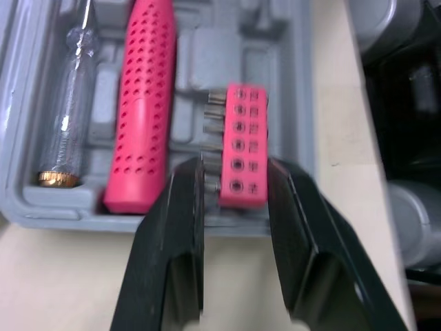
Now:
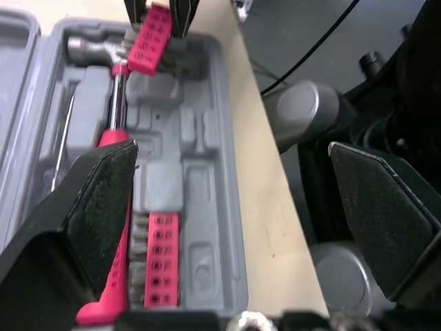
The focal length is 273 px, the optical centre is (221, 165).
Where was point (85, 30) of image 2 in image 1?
out of view
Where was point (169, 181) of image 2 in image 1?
[224, 55]
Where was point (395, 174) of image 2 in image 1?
on the gripper
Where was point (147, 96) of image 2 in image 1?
out of view
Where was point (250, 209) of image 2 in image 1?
[322, 106]
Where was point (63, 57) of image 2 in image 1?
out of view
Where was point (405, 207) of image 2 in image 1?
on the gripper
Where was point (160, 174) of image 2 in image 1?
[213, 44]
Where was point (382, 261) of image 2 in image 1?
on the gripper
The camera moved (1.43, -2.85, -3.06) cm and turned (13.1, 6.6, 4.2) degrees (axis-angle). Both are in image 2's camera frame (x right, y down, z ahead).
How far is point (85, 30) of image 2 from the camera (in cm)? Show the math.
In image 1: out of view, so can't triangulate
Estimated depth ~ 17.9 cm
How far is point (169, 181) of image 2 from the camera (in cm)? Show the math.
In image 1: (224, 55)
Lens distortion: small
Corrected for the turn = (224, 55) rotated by (-13.1, -6.6, -4.2) degrees = (188, 123)
Shift in y = 123 - 181 = -58 px
Pixels from centre = 123 - 165 = -42 px
Depth = (focal length * move down - pixels from centre * move ahead) / shift = (273 * (-2.85) - (-42) * (-3.06)) / (-58) = (-778.05 - 128.52) / (-58) = -906.57 / (-58) = 15.6 cm
